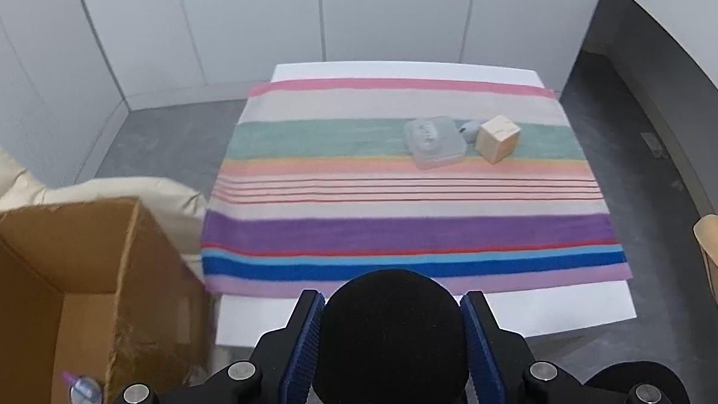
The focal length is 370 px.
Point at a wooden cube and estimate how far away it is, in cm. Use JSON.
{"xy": [498, 139], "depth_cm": 51.2}
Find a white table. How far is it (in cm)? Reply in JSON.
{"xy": [537, 315], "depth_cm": 41.8}
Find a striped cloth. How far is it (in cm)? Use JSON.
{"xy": [392, 217], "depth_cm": 48.8}
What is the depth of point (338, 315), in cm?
11.6
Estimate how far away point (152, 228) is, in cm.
29.7
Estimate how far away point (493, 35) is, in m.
1.106
